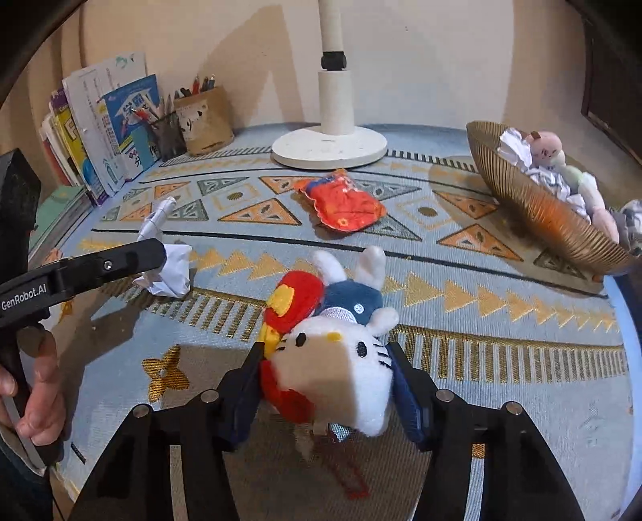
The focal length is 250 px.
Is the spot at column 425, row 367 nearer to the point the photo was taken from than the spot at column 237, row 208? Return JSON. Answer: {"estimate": true}
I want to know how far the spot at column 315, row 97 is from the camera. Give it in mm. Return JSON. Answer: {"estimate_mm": 332}
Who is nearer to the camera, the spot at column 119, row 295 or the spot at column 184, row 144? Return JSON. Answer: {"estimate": "spot at column 119, row 295"}
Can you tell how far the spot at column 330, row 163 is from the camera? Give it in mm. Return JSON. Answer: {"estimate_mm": 255}
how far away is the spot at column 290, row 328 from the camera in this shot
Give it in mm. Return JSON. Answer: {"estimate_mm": 111}
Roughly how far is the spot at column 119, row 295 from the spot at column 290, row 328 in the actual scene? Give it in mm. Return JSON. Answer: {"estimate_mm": 184}
